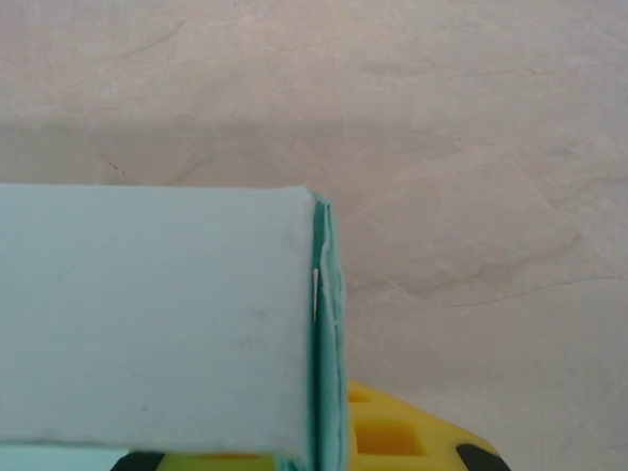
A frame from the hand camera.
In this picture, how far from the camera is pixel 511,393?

Maybe 19.0 centimetres.

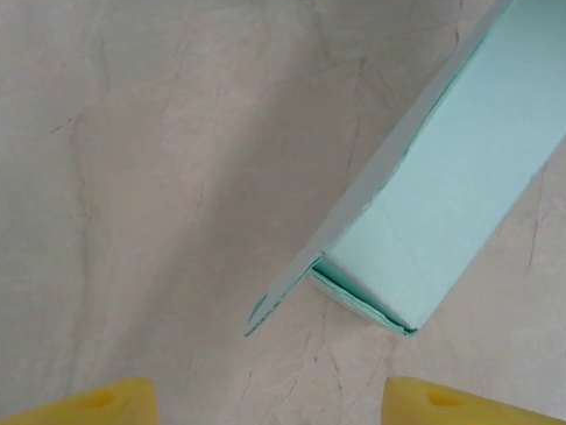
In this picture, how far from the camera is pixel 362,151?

Maybe 26.1 centimetres.

